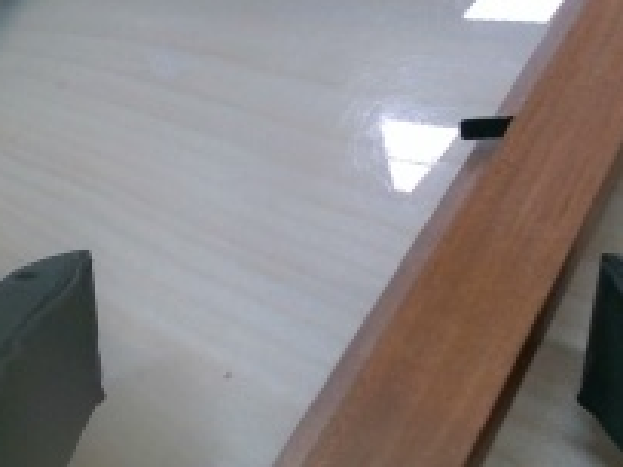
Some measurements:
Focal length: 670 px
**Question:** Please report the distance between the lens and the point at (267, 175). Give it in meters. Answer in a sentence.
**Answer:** The distance between the lens and the point at (267, 175) is 0.167 m.

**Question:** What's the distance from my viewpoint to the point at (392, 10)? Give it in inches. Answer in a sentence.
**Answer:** In camera coordinates, the point at (392, 10) has a depth of 7.2 in.

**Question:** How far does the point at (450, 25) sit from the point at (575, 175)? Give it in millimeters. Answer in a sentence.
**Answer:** The straight-line distance between the point at (575, 175) and the point at (450, 25) is 90 mm.

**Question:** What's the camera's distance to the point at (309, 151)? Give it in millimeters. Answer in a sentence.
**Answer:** In camera coordinates, the point at (309, 151) has a depth of 167 mm.

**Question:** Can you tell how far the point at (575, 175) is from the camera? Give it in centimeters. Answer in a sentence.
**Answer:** From the viewpoint of this photo, the point at (575, 175) is 9.5 cm away.

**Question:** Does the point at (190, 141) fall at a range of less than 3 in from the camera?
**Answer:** no

